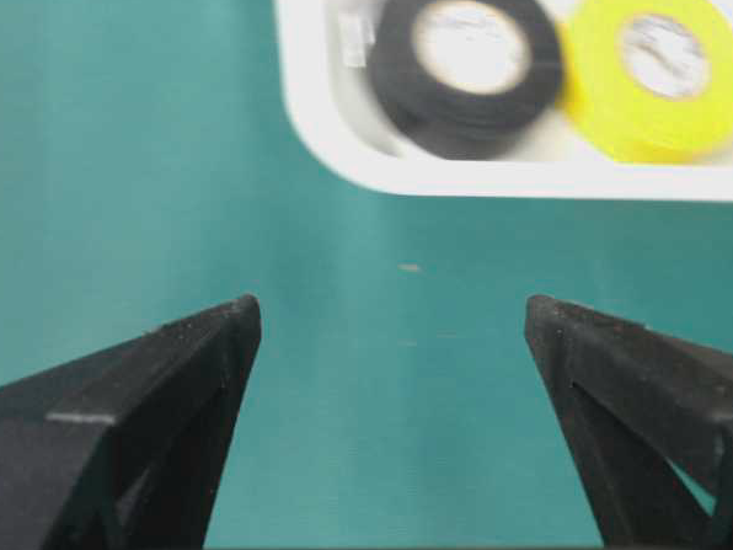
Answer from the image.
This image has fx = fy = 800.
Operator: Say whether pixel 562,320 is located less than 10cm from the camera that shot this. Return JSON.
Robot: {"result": false}
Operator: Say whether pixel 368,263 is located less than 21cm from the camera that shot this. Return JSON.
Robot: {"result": false}
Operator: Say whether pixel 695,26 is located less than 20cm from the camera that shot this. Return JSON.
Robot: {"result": false}
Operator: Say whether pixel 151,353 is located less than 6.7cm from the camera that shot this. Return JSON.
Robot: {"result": false}
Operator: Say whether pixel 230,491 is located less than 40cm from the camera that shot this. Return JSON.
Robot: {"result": true}
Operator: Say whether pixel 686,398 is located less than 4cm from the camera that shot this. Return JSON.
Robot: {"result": false}
